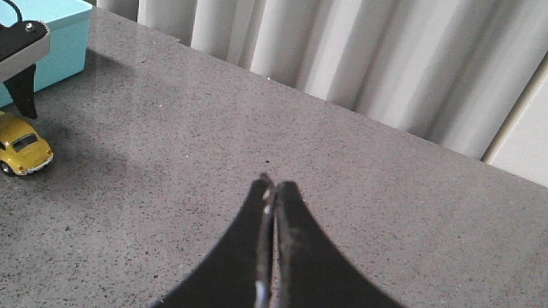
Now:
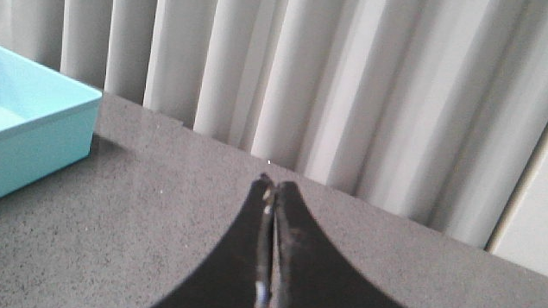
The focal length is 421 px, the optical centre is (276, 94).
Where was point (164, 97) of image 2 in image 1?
[159, 12]
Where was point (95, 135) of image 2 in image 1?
[89, 50]
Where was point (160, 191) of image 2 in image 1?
[160, 105]
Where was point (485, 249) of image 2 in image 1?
[482, 160]
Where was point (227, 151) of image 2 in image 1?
[226, 68]
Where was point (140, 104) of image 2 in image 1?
[134, 21]
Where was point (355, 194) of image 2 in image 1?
[356, 107]
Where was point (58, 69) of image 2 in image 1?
out of view
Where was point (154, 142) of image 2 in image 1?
[151, 58]
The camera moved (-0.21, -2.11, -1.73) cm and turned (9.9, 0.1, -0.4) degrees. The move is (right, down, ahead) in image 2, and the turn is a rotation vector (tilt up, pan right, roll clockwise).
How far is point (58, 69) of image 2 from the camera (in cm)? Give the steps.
Match in image 1: out of view, so can't triangulate
Estimated depth ≈ 91.8 cm
